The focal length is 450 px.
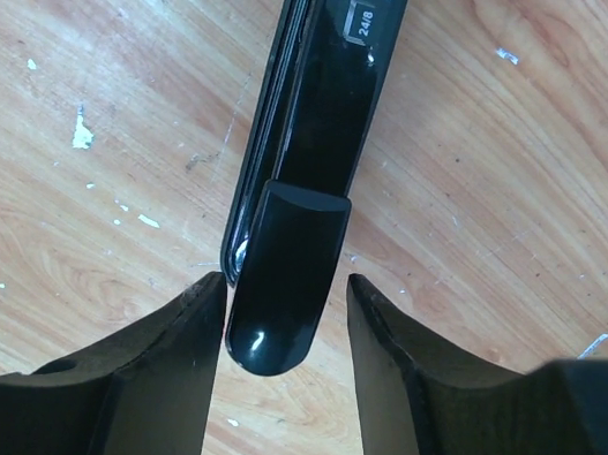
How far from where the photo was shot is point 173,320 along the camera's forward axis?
0.331 ft

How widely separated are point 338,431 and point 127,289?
138 millimetres

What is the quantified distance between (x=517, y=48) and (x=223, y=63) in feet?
0.344

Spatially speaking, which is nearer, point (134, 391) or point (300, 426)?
point (134, 391)

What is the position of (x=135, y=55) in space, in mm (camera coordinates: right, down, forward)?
(-60, -61, 158)

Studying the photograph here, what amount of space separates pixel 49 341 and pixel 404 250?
6.88 inches

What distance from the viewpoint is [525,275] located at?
7.98 inches

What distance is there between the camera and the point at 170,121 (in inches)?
6.63

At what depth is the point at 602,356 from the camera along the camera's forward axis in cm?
22.6

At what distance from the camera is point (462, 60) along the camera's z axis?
0.523 ft

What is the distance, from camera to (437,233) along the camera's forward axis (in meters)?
0.192

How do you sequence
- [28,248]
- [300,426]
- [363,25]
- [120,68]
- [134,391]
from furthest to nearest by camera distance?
[300,426] → [28,248] → [120,68] → [363,25] → [134,391]

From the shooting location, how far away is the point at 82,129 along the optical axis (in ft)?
0.556

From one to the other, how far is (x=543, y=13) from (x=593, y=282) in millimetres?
123

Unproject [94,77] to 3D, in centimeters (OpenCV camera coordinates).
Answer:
(-7.6, -5.4, 16.1)

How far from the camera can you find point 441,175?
180mm

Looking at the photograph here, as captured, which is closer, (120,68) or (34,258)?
(120,68)

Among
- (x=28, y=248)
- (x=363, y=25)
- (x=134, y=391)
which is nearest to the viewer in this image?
(x=134, y=391)

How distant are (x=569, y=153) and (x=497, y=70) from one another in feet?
0.154

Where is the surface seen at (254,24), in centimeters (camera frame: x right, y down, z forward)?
(-1.7, -7.0, 15.3)

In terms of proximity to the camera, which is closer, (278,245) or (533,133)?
(278,245)

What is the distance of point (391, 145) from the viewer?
0.570 feet

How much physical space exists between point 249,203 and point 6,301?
14.8 cm
